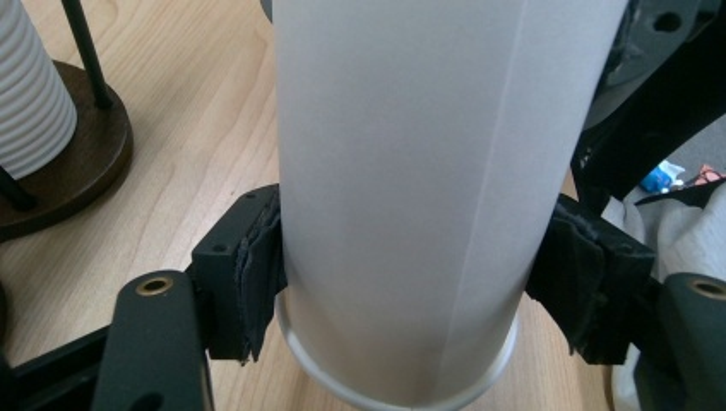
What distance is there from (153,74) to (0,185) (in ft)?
0.376

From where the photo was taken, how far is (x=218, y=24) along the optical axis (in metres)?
0.270

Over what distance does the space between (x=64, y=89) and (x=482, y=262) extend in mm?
203

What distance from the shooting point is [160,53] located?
0.786ft

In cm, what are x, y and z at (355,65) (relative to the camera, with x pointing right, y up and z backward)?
(-0.1, 2.0, -5.3)

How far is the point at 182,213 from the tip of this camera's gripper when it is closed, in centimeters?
12.3

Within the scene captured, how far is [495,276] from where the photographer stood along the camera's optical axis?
2.87 inches

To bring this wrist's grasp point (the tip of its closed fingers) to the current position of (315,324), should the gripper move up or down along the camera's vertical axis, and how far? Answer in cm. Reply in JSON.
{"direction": "down", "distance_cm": 2.6}

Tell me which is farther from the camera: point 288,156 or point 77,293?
point 77,293

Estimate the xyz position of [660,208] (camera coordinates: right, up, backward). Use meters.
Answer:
(0.220, -0.002, -0.273)

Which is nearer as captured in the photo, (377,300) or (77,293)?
(377,300)

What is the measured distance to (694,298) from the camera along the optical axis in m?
0.060

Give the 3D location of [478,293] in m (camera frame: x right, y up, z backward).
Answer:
(0.023, -0.017, -0.074)

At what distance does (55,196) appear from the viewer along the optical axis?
161mm

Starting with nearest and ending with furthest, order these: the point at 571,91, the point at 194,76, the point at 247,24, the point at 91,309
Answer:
the point at 571,91
the point at 91,309
the point at 194,76
the point at 247,24

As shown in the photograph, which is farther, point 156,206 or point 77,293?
point 156,206

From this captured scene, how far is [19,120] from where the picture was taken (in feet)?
0.484

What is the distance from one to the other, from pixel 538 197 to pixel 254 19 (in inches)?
11.17

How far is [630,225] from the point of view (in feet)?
0.844

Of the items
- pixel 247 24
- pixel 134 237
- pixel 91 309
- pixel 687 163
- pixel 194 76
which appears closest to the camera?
pixel 91 309

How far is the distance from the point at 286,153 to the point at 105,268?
0.138m

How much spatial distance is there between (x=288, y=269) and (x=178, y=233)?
4.48 inches

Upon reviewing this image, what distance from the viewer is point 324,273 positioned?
0.076 m

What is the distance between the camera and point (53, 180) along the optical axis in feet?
0.540

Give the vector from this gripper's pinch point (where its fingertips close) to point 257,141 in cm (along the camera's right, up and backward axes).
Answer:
(-7.2, 4.0, -10.9)

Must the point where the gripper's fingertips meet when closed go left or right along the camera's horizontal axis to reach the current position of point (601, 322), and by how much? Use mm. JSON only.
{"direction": "right", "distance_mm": 37}

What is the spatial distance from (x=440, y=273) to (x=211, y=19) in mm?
281
